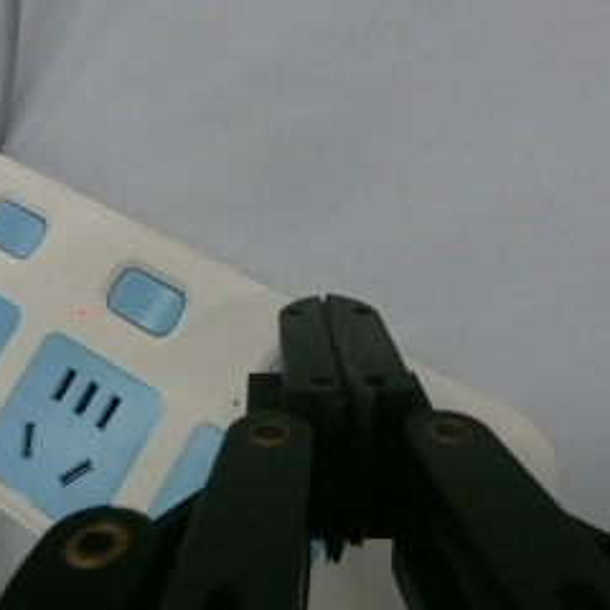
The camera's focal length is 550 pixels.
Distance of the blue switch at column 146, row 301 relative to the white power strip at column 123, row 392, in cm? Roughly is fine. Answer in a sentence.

The Euclidean distance from the white power strip at column 123, row 392 to the blue switch at column 146, row 301 measures 2cm.

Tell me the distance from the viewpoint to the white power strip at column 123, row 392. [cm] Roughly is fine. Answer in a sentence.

Looking through the camera, the white power strip at column 123, row 392 is about 12cm away.

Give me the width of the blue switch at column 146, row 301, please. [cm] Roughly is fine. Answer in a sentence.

The breadth of the blue switch at column 146, row 301 is about 1cm.

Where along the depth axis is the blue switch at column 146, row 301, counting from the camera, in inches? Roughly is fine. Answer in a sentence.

From where the picture was taken, the blue switch at column 146, row 301 is about 5in away.

